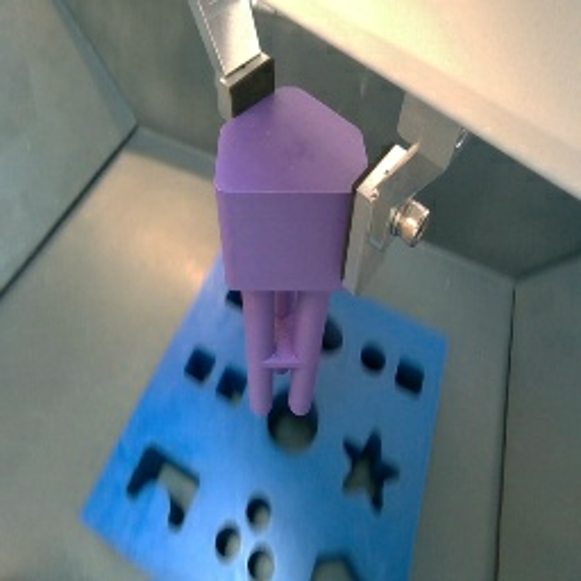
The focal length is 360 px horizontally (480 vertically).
What is the distance between the camera and pixel (477, 557)? Reply in plain English. Answer: The distance from the camera to pixel (477, 557) is 29.1cm.
Say the depth of pixel (529, 316). Reply in plain English. Answer: Seen from the camera, pixel (529, 316) lies at a depth of 36.7cm.
In this image, which is closer: pixel (200, 66) or pixel (416, 416)? Reply in plain English. Answer: Between pixel (200, 66) and pixel (416, 416), the one that comes first in depth is pixel (416, 416).
Pixel (130, 495) or pixel (411, 373): which one is farther away from the camera? Reply in plain English. Answer: Of pixel (130, 495) and pixel (411, 373), the one with the larger depth is pixel (411, 373).
how far away is pixel (529, 316) from pixel (212, 432)
Reply in plain English. Answer: A straight line from pixel (212, 432) to pixel (529, 316) would be 33.2cm long.
Estimate the camera's range to pixel (212, 432). Reply in plain English. Answer: In this image, the depth of pixel (212, 432) is roughly 28.6cm.
What is the true 3D distance from pixel (411, 373) to pixel (130, 495)? Reply in plain English. Answer: The distance from pixel (411, 373) to pixel (130, 495) is 24.6cm.
How far is it from pixel (477, 557) over to pixel (200, 66)? Reply in plain English. Answer: The 3D distance between pixel (477, 557) and pixel (200, 66) comes to 47.8cm.
